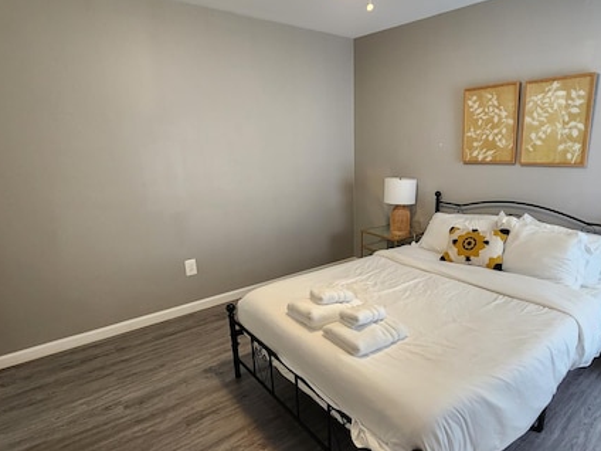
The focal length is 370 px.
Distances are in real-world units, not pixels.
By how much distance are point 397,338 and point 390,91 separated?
2.93 m

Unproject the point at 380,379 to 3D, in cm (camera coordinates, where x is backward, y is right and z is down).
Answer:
(-145, 33, 62)

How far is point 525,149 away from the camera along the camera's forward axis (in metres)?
2.79

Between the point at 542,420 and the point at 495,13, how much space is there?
2967 mm

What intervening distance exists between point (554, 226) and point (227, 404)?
8.59 ft

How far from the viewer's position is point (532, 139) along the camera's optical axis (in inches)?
108

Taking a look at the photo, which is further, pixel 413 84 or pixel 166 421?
pixel 413 84

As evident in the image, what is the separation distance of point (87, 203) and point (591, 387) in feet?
12.4

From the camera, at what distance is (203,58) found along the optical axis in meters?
3.33

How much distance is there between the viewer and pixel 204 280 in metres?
3.67

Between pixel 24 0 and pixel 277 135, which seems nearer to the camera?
pixel 24 0

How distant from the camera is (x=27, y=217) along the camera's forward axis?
2870mm

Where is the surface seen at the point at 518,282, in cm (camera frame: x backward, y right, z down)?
(-222, 141, 37)

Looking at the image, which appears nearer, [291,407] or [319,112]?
[291,407]

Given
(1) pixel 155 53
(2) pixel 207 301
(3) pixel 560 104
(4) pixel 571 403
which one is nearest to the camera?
(4) pixel 571 403

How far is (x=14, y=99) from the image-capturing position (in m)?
2.73

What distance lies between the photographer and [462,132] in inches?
127

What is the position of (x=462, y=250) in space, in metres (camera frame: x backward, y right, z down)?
(-2.72, 1.27, 0.19)

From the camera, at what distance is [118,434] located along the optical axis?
7.15ft

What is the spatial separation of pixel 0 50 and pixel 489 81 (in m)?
3.50

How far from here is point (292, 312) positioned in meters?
2.07

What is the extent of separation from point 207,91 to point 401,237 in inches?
90.4

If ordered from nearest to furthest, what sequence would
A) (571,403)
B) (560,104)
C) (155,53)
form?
(571,403) → (560,104) → (155,53)
